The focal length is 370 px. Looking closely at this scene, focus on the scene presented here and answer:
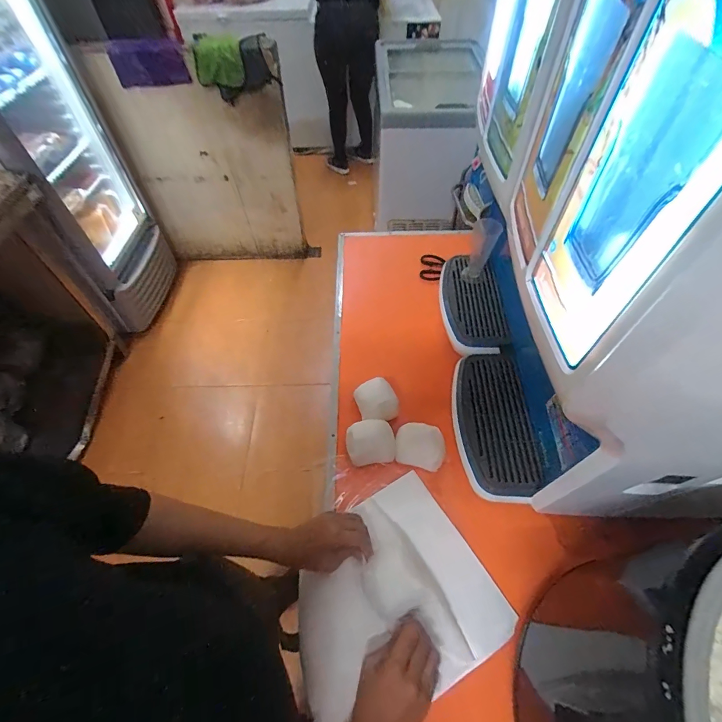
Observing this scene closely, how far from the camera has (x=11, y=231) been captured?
3.962 feet

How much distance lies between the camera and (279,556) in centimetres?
50.1

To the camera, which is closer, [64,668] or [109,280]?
[64,668]

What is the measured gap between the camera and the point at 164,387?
175.0 centimetres

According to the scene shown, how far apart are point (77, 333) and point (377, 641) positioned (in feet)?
5.52

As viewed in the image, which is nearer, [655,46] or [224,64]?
[655,46]

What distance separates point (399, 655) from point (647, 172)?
526 millimetres

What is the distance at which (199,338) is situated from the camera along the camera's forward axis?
1935mm

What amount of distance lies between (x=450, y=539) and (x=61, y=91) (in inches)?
81.94

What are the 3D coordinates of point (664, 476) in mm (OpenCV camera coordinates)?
(306, 117, 373)

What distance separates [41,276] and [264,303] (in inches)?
37.45

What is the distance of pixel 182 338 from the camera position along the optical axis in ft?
6.26

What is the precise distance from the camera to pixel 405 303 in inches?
37.72

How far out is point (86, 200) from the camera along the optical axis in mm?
1651

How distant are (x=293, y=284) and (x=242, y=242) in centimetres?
39.7

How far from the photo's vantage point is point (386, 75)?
2028 mm

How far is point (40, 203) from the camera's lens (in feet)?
4.15

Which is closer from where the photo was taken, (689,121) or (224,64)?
(689,121)

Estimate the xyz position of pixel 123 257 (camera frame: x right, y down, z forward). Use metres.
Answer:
(-1.144, -0.502, 1.773)

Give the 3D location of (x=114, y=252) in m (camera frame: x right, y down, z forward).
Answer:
(-1.195, -0.528, 1.786)

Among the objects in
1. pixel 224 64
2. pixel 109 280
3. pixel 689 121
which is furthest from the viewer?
pixel 109 280

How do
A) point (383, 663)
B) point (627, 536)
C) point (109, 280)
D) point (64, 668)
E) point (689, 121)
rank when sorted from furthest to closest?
point (109, 280), point (627, 536), point (383, 663), point (64, 668), point (689, 121)

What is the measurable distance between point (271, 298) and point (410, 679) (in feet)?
6.09
